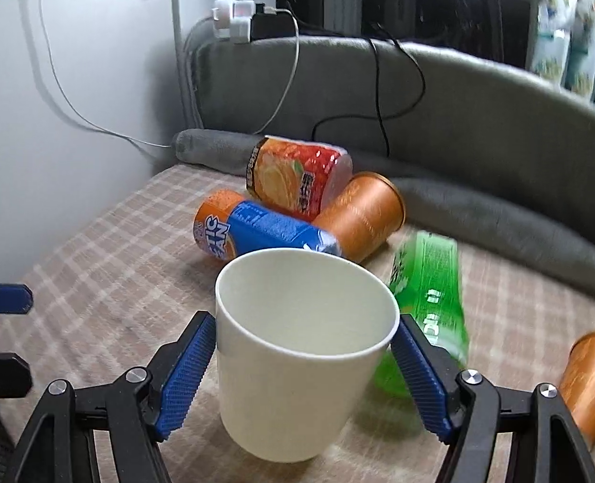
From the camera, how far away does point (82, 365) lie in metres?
0.18

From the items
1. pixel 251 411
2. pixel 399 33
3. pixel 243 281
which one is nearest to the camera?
pixel 251 411

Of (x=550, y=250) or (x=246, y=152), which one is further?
(x=246, y=152)

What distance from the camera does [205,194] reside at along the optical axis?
0.38 metres

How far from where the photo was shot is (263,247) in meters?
0.21

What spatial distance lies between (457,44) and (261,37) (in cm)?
84.5

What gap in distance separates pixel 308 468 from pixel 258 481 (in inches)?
1.24

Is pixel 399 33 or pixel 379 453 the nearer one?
pixel 379 453

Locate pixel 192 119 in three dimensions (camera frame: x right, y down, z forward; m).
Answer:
(-0.197, -0.229, 0.492)

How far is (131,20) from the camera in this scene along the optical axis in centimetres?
31.7

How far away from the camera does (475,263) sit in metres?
0.27

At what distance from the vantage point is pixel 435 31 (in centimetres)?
76.6

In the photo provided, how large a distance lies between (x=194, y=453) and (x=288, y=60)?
1.405ft

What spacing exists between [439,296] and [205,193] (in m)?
0.32

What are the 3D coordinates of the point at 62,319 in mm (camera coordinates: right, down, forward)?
(-235, 77, 214)

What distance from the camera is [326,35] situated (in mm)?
316

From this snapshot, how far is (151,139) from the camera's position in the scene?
1.527ft
